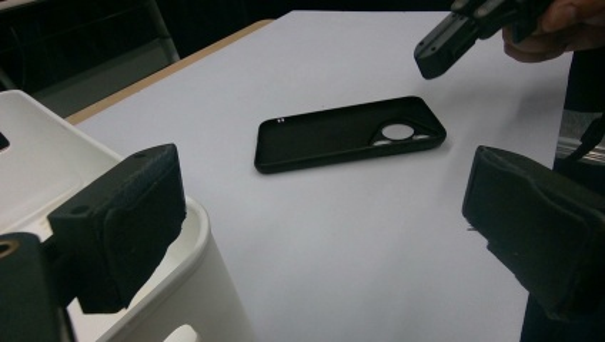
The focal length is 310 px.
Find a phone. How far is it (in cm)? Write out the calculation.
Pixel: (350, 136)
Endpoints: (256, 148), (438, 119)
Size in pixels = √((438 − 256)² + (148 − 119)²) = 184 px
Actual size ≈ 17.5 cm
Depth = focal length × actual size ÷ size in pixels = 310 × 17.5 ÷ 184 = 29.5 cm
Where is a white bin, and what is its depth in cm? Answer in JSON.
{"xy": [44, 171], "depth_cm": 27.4}
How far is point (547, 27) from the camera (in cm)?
19.8
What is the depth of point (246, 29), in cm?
70.3
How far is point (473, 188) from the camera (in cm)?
8.8
